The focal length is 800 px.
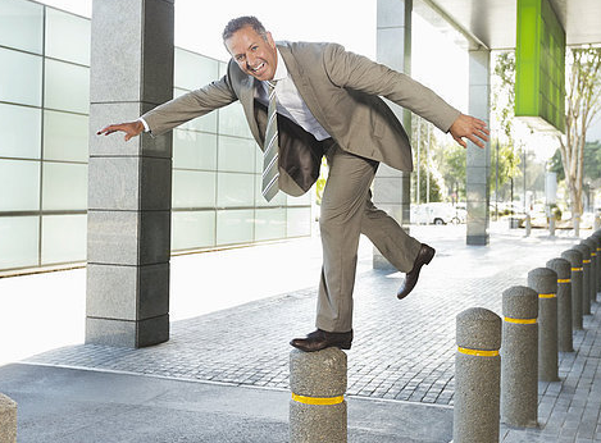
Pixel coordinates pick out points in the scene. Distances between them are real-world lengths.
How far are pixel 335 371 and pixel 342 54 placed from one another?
177 cm

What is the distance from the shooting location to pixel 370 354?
855cm

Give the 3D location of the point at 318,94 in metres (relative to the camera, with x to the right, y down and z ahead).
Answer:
(0.10, -0.72, 4.45)

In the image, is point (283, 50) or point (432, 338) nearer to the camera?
point (283, 50)

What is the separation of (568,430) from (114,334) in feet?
16.5

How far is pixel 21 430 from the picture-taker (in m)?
5.61

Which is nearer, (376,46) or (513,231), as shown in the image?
(376,46)

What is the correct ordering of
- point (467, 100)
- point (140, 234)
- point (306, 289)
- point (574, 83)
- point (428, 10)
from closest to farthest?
point (140, 234), point (306, 289), point (428, 10), point (467, 100), point (574, 83)

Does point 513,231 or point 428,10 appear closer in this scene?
point 428,10

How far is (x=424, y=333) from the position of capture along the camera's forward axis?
9895mm

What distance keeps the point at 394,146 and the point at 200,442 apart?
2.40m

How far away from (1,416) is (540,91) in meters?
15.8

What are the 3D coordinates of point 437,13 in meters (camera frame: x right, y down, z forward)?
(3.80, -5.77, 22.02)

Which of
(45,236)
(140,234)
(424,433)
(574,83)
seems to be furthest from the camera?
(574,83)

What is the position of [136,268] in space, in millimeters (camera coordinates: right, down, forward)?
(-1793, 511, 8675)

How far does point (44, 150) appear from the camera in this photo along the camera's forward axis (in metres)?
17.1

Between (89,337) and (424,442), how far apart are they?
15.5 feet

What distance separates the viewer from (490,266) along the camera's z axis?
19361 mm

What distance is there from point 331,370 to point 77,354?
539cm

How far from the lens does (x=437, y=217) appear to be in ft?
184

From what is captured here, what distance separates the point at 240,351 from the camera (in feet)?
28.3

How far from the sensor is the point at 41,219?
16988 mm

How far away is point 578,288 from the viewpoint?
33.5ft
